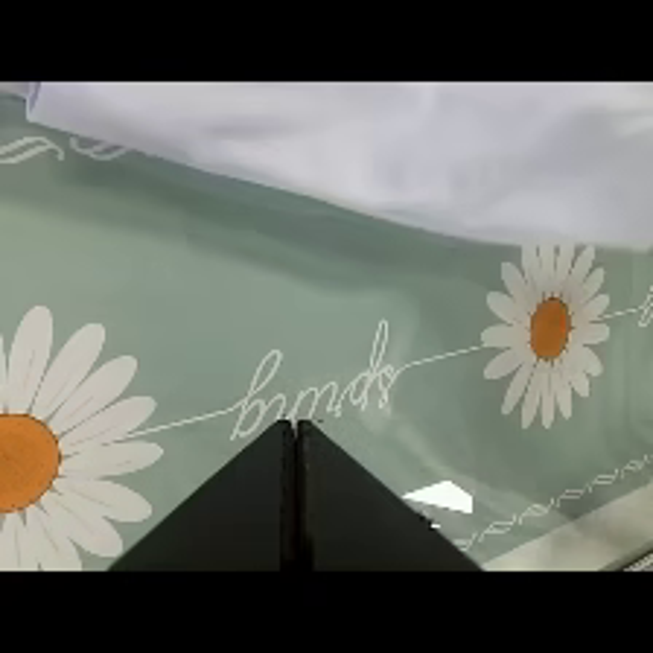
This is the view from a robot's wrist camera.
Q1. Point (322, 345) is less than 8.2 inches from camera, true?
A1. nope

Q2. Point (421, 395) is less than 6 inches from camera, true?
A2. nope

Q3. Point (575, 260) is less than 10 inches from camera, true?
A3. nope

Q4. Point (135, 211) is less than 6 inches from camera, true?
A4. nope

